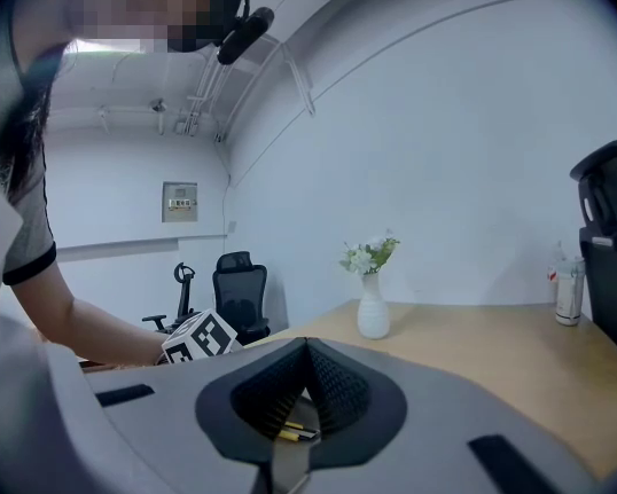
<question>Does the camera see the spot at pixel (352, 308) from a shorter distance than the white vase near (372, 307)?</question>
<answer>no</answer>
<question>which is nearer, the spot at pixel (311, 250) or the spot at pixel (208, 216)</question>
<answer>the spot at pixel (311, 250)</answer>
<question>Judging from the image, how far is the spot at pixel (352, 308) from the white vase near (372, 307)? Report lengths in m.</question>
<answer>0.34 meters</answer>
<question>Measure the straight-line distance from the spot at pixel (185, 264) to the spot at pixel (195, 228). Report lengths in m.</question>
<answer>0.49 meters</answer>
<question>Let me know the depth of the spot at pixel (251, 135). Report lengths in m.</question>
<answer>1.81 meters</answer>
<question>checking depth order, the spot at pixel (195, 228) or the spot at pixel (419, 128) nearer the camera?</question>
<answer>the spot at pixel (419, 128)</answer>
<question>What's the depth to the spot at pixel (185, 264)? Report lengths in m.</question>
<answer>1.99 meters</answer>
